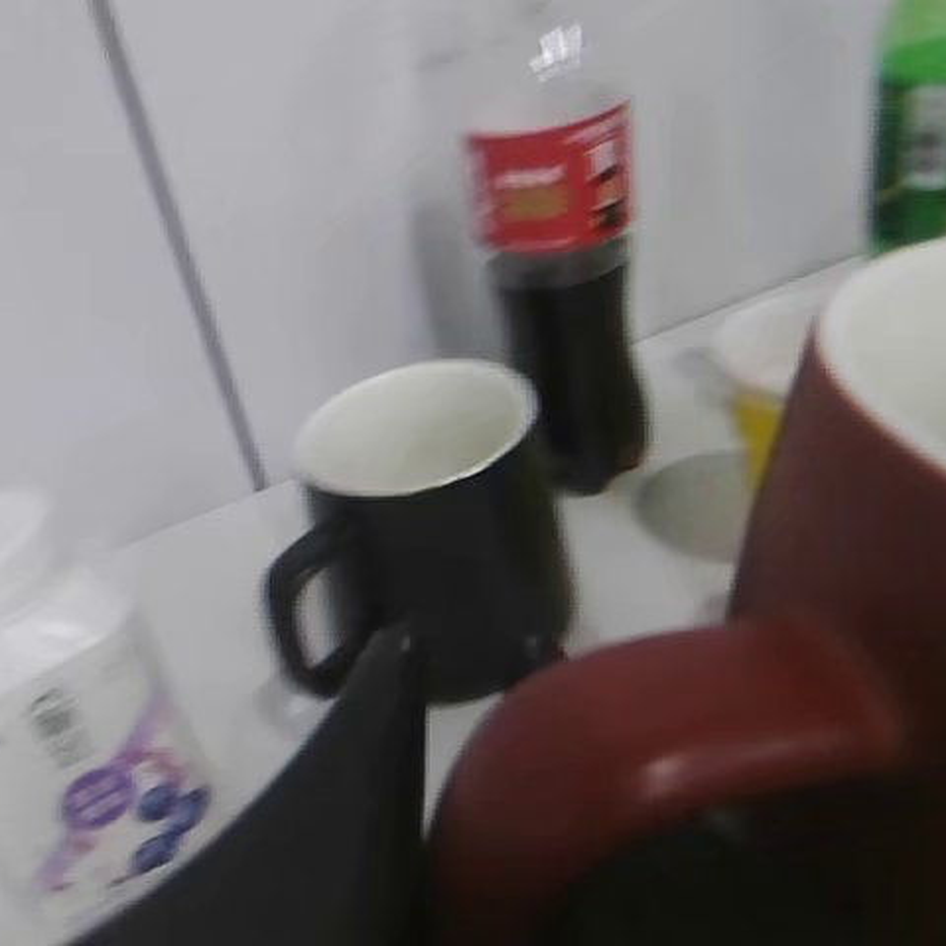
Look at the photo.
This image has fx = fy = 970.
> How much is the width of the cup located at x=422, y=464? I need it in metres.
Approx. 0.093 metres.
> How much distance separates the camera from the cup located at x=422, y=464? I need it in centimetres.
Approx. 35.3 centimetres.
